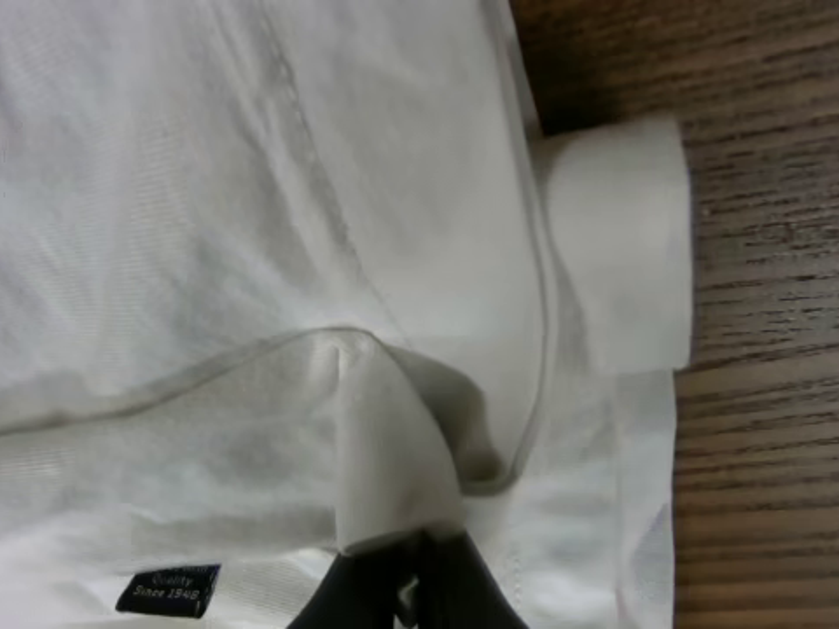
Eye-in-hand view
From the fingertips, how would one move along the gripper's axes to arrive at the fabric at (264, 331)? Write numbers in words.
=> left by two centimetres, up by three centimetres, forward by one centimetre
